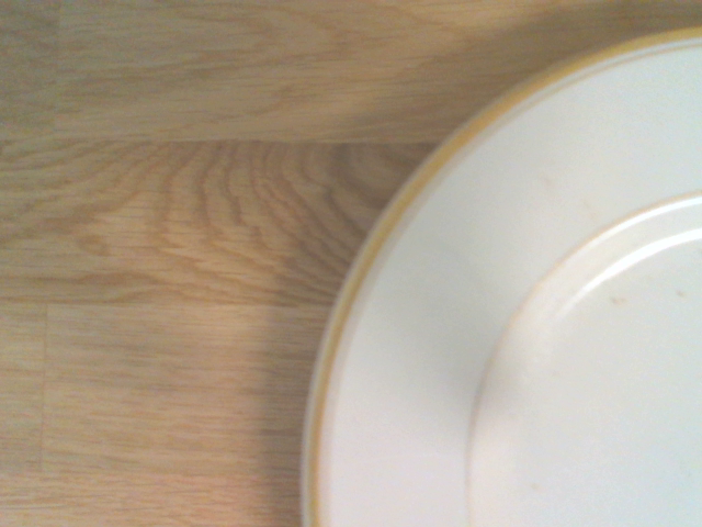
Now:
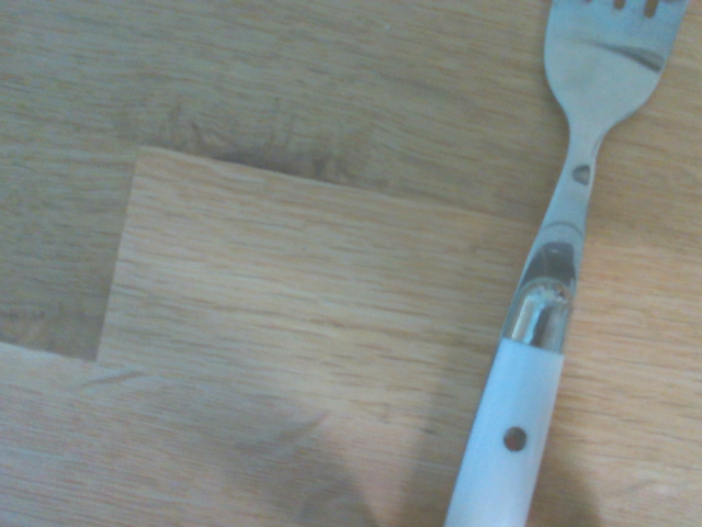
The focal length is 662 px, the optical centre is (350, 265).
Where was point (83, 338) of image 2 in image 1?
out of view
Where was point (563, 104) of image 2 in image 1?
out of view
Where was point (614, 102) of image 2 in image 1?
out of view
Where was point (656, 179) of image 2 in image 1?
out of view
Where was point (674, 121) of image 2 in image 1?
out of view
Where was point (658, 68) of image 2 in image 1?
out of view
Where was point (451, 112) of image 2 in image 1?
out of view
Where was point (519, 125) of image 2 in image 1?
out of view
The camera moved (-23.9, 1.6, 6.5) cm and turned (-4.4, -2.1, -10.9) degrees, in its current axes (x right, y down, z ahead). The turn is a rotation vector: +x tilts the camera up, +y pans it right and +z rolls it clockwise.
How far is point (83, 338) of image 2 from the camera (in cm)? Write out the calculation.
Same point in image 1: out of view, so can't triangulate
Depth ≈ 15.1 cm
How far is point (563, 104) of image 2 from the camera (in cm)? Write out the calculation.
Same point in image 1: out of view, so can't triangulate
Depth ≈ 14.4 cm
